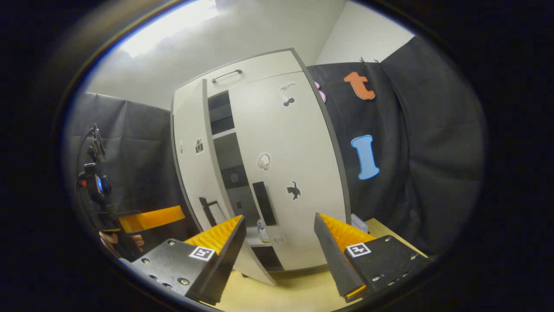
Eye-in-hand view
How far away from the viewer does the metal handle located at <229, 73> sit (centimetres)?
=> Depth: 37.7 centimetres.
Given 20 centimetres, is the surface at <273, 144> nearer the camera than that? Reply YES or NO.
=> NO
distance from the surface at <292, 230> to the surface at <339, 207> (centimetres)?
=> Approximately 16.0 centimetres.
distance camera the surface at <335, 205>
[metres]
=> Roughly 0.352 metres.
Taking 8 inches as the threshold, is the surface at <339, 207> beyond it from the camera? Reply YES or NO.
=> YES
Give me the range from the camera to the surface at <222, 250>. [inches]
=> Somewhere near 3.0 inches.
